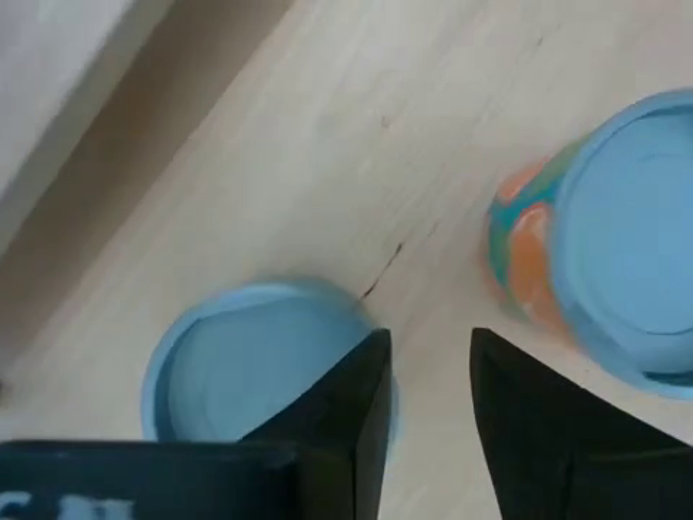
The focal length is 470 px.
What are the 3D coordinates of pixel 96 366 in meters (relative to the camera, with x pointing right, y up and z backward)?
(-0.079, -0.034, -0.154)

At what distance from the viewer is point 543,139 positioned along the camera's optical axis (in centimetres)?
14.8

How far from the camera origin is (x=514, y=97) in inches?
5.80

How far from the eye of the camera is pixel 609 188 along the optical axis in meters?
0.097

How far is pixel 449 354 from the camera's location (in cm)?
15.1

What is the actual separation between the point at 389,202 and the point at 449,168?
0.89 inches

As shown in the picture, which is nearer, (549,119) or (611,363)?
(611,363)

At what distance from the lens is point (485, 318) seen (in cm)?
15.0

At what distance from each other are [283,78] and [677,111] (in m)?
0.108

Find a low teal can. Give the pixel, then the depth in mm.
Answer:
(254, 366), 136 mm

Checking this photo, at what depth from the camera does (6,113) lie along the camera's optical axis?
107 millimetres

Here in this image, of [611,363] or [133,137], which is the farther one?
[133,137]

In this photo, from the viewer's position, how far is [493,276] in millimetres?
147

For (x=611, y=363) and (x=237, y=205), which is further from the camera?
(x=237, y=205)

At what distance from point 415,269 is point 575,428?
9.3cm

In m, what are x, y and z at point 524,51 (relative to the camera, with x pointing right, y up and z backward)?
(0.058, 0.067, -0.147)

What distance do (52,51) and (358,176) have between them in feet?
0.270

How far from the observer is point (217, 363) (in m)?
0.134
